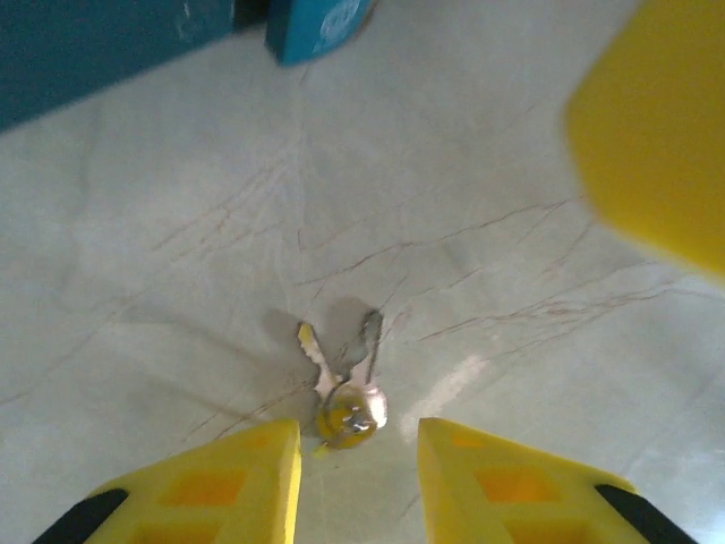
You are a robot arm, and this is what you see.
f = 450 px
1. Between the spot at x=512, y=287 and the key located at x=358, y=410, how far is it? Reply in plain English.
The straight-line distance between the key located at x=358, y=410 and the spot at x=512, y=287 is 5.2 centimeters.
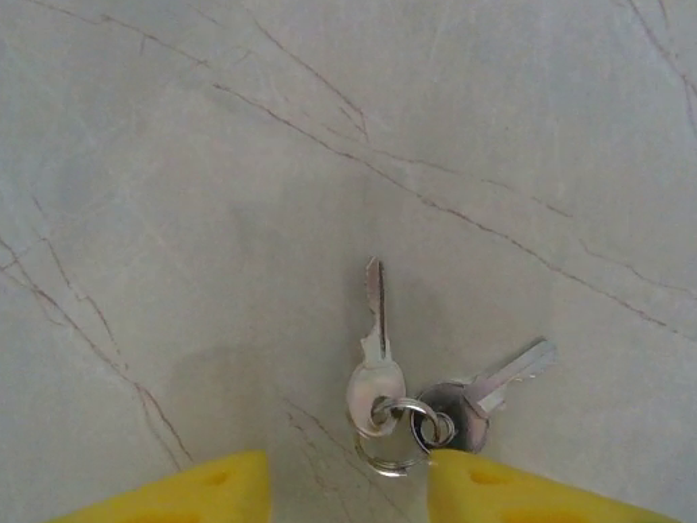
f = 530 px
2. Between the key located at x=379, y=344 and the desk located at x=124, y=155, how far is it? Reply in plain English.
The straight-line distance between the desk located at x=124, y=155 and the key located at x=379, y=344 is 5.5 centimeters.
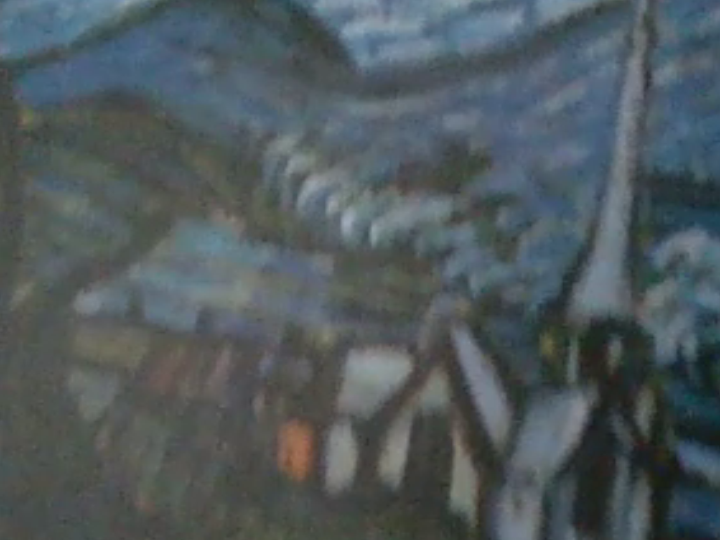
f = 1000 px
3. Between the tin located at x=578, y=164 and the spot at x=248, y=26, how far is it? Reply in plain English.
The straight-line distance between the spot at x=248, y=26 and the tin located at x=578, y=164 is 2.0 centimeters.
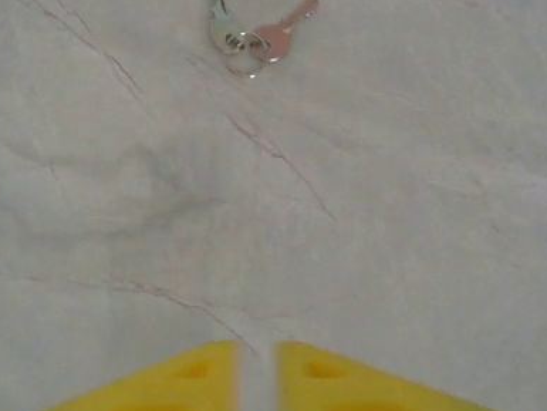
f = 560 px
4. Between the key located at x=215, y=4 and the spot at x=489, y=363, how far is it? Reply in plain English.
The straight-line distance between the spot at x=489, y=363 and the key located at x=215, y=4 is 16.3 centimeters.
